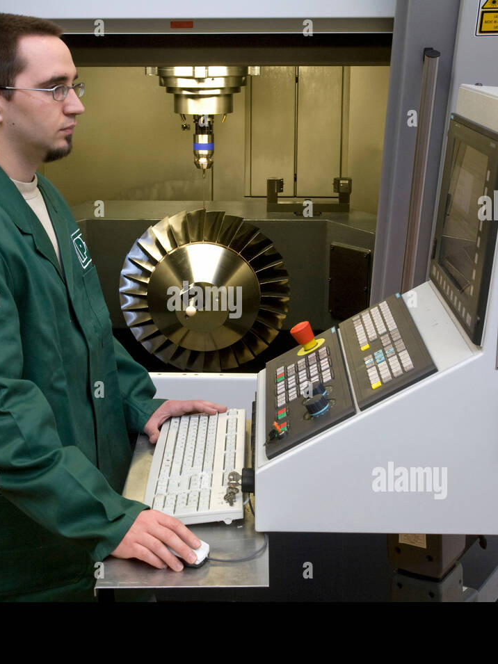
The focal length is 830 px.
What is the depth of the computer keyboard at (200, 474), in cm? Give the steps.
Endpoints: (194, 414), (194, 524)
Physical size ~ 17.5 cm
Size in pixels = 524 - 414 = 110 px
Depth = focal length * physical size / size in pixels = 830 * 17.5 / 110 = 132.0 cm
